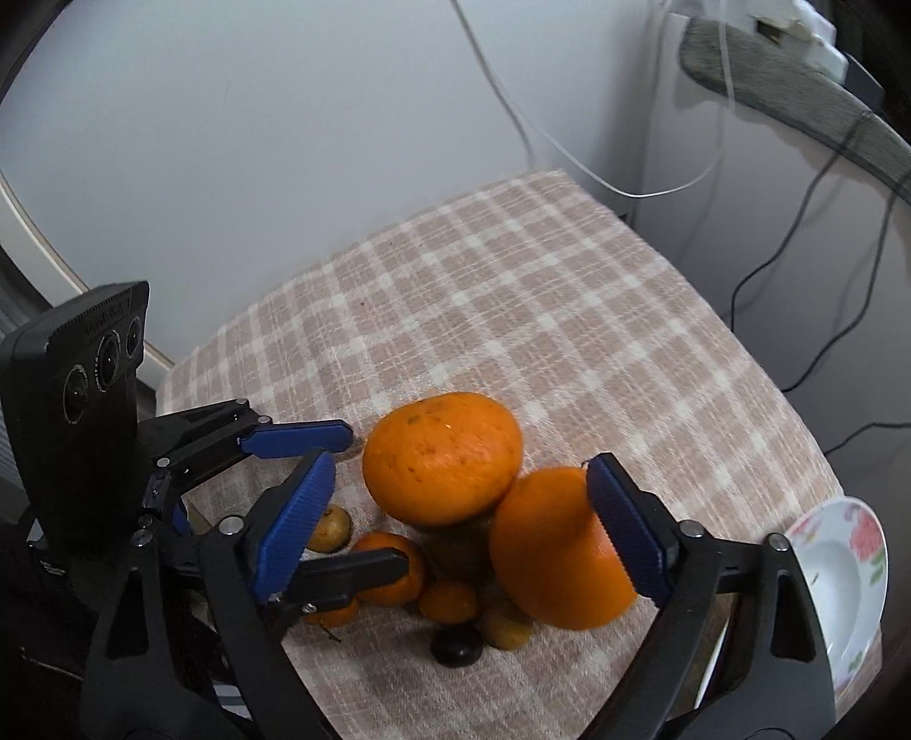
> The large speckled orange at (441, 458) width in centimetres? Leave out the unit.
6.7
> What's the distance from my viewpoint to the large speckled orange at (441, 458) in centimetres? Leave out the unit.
12.3
